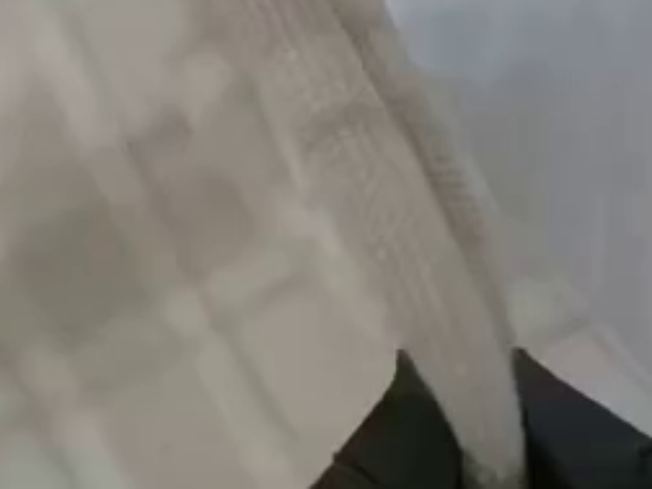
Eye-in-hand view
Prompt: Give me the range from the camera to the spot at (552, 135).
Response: Approx. 17.1 cm

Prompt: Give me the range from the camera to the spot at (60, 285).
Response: Approx. 17.6 cm

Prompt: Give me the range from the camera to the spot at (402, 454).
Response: Approx. 7.4 cm

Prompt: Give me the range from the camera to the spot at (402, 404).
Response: Approx. 8.5 cm

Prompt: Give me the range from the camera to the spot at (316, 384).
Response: Approx. 16.3 cm

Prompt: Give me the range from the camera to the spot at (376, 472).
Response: Approx. 7.1 cm

